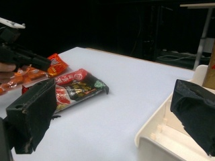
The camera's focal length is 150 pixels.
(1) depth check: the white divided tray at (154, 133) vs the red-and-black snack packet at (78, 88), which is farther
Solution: That's the red-and-black snack packet.
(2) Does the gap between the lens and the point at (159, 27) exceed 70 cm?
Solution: Yes.
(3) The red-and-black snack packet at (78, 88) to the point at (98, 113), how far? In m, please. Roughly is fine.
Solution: I'd say 0.10 m.
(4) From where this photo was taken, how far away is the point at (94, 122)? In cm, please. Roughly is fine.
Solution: Somewhere near 32 cm.
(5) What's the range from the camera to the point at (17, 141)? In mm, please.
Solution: I'd estimate 66 mm.
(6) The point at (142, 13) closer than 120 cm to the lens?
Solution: No.
